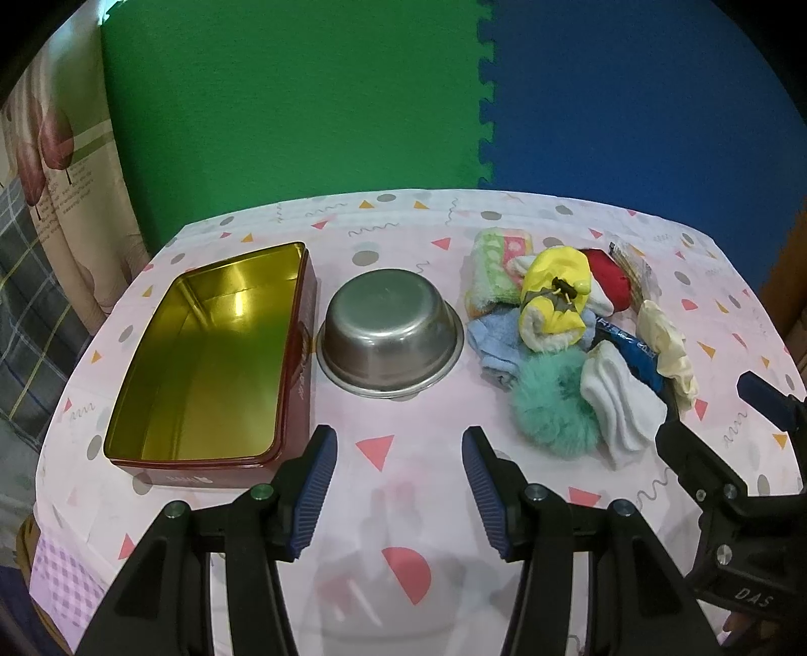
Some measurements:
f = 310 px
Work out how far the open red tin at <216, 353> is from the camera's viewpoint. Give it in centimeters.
27.9 centimeters
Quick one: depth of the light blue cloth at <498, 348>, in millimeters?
219 millimeters
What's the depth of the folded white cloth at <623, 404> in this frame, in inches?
6.3 inches
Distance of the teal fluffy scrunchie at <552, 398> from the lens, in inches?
7.2 inches
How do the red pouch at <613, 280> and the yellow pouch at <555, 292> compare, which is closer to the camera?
the yellow pouch
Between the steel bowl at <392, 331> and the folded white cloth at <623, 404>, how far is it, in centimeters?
17.0 centimeters
